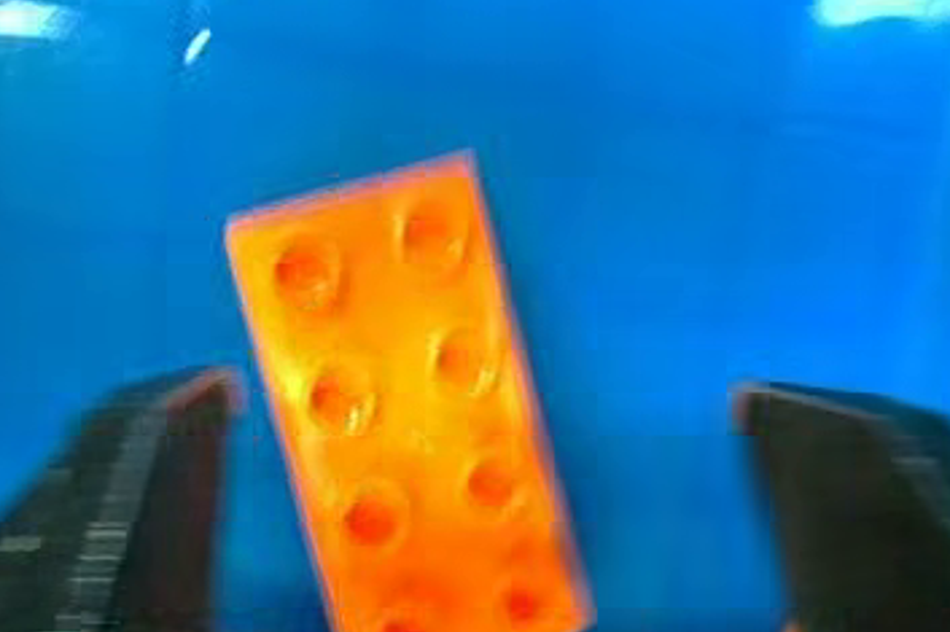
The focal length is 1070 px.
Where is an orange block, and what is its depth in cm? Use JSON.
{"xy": [391, 359], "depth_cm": 12.8}
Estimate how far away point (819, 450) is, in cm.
9.6
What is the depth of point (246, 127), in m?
0.14
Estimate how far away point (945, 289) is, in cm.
15.3
